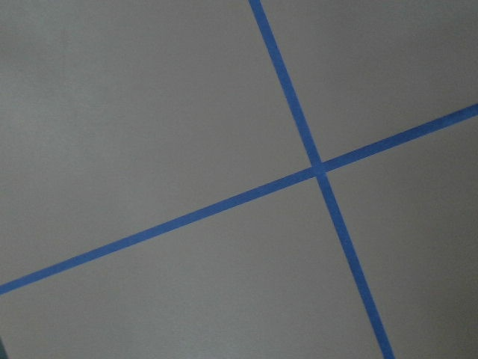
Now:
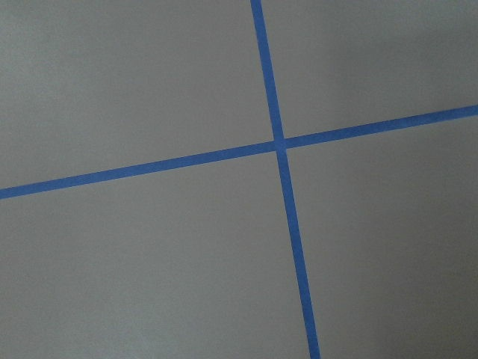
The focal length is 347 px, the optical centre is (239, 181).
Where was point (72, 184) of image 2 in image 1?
[123, 245]
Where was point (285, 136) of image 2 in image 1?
[322, 160]
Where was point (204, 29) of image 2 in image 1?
[218, 70]
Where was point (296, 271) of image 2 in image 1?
[360, 295]
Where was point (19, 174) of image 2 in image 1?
[74, 245]
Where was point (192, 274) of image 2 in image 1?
[255, 313]
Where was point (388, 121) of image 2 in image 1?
[430, 122]
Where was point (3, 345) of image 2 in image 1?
out of view
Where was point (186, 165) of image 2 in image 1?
[228, 208]
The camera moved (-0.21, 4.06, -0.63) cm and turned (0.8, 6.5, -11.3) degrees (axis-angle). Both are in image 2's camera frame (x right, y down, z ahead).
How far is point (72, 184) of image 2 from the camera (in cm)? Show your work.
Match in image 1: (123, 245)
Lens distortion: small
Without the rotation = (123, 245) rotated by (-0.8, -6.5, 11.3) degrees = (66, 224)
Disparity in y = 224 − 184 = 40 px
Pixels from centre = 224 − 181 = 43 px
Depth = (focal length × move down − pixels from centre × move ahead) ÷ disparity = (347 × 4.06 − 43 × (-0.63)) ÷ 40 = (1408.82 − (-27.09)) ÷ 40 = 1435.91 ÷ 40 = 35.9 cm
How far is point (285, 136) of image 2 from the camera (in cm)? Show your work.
Match in image 1: (322, 160)
Lens distortion: small
Without the rotation = (322, 160) rotated by (-0.8, -6.5, 11.3) degrees = (283, 178)
Disparity in y = 178 − 136 = 42 px
Pixels from centre = 178 − 181 = -3 px
Depth = (focal length × move down − pixels from centre × move ahead) ÷ disparity = (347 × 4.06 − (-3) × (-0.63)) ÷ 42 = (1408.82 − 1.89) ÷ 42 = 1406.93 ÷ 42 = 33.5 cm
